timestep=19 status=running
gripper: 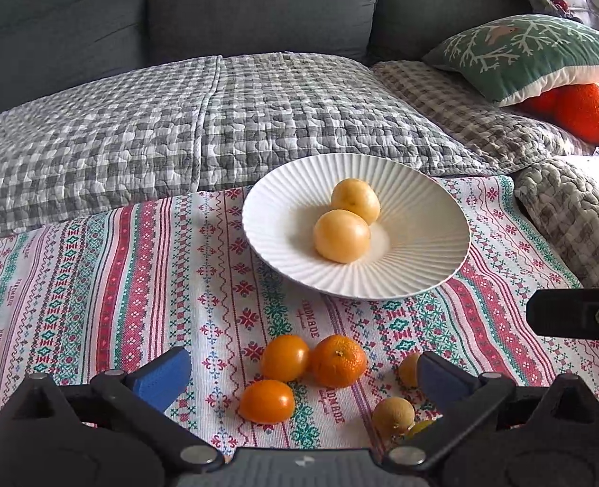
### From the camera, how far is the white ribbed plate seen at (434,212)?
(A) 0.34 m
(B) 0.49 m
(A)

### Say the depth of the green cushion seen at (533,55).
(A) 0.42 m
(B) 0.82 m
(A)

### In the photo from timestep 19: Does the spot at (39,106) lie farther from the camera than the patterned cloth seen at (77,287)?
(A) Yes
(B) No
(A)

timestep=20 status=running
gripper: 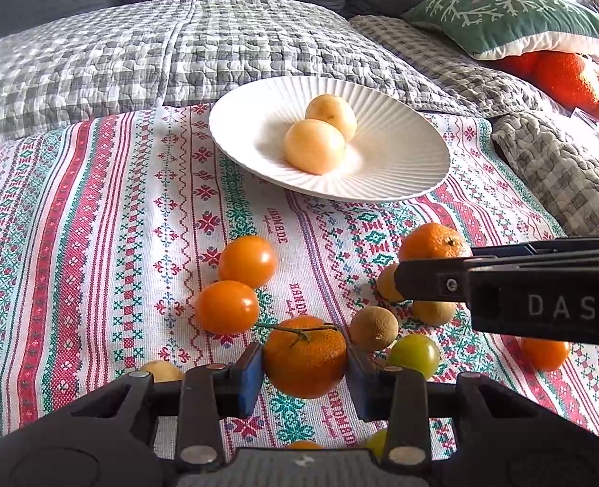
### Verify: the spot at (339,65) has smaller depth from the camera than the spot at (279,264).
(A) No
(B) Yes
(A)

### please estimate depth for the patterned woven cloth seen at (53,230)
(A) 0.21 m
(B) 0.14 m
(A)

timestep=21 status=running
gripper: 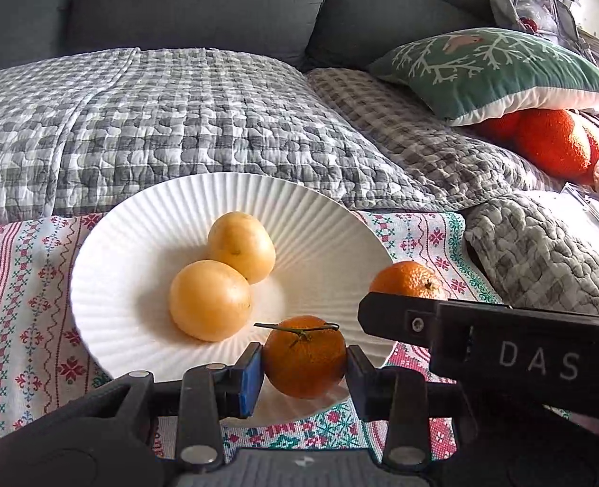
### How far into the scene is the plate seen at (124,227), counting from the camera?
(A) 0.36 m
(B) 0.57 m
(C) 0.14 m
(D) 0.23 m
(D)

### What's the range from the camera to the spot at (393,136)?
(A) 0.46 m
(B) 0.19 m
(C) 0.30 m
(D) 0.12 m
(A)

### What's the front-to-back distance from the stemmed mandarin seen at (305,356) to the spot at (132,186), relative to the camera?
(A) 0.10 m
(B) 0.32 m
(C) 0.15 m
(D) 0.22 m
(C)

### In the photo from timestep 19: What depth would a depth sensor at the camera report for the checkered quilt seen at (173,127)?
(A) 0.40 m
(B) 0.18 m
(A)

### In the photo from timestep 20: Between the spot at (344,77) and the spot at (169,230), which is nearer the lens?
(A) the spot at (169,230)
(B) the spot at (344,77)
(A)

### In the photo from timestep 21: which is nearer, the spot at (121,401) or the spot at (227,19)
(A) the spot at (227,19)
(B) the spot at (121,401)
(B)

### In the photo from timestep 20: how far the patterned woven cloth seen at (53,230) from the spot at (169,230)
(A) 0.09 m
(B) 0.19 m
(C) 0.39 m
(A)

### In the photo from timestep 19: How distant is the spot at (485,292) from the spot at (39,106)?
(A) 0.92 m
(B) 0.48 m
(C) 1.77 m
(A)

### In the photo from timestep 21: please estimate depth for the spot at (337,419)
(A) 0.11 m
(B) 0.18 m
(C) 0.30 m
(B)

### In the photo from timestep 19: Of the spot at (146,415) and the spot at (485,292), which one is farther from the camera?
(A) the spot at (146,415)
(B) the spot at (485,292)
(B)

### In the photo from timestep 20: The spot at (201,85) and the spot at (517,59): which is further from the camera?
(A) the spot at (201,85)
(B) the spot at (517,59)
(B)

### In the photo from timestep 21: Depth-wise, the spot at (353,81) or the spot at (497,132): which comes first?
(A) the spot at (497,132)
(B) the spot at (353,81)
(A)

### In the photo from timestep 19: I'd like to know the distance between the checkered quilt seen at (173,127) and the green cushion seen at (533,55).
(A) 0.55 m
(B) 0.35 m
(A)

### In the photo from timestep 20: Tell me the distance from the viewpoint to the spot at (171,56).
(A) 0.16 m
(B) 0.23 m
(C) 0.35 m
(C)

